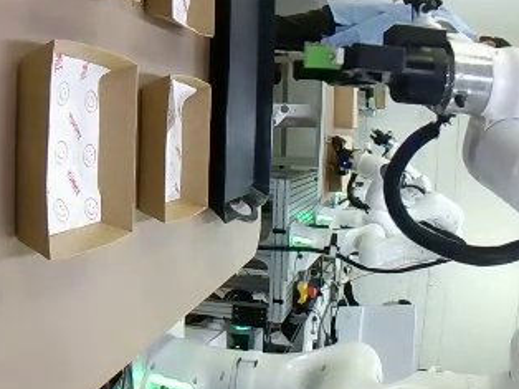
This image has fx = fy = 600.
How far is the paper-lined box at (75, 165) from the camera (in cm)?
44.9
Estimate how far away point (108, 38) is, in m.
0.514
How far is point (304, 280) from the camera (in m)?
2.889
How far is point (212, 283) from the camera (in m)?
0.876
